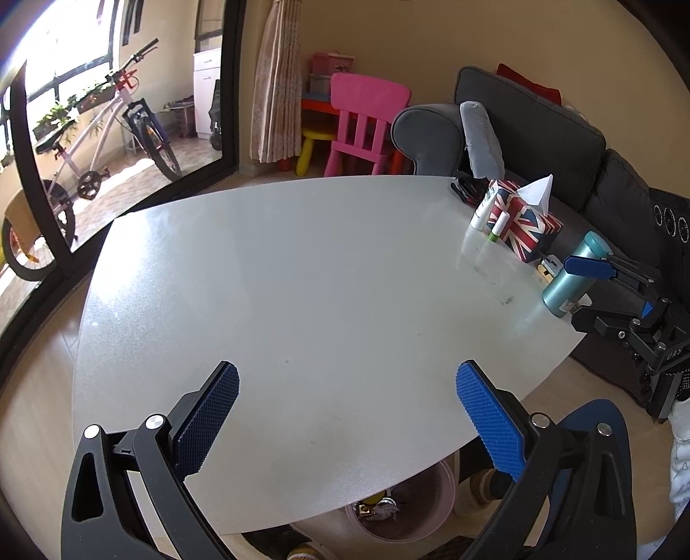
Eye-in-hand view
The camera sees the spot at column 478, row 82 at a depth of 78.9 cm.
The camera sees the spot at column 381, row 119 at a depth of 97.5 cm.
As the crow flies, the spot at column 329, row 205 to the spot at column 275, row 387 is 33.6 cm.
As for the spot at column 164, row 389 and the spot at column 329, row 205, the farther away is the spot at column 329, row 205.
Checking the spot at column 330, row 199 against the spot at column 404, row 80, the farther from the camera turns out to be the spot at column 404, row 80.
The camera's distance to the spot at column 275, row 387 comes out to 24.5 cm.
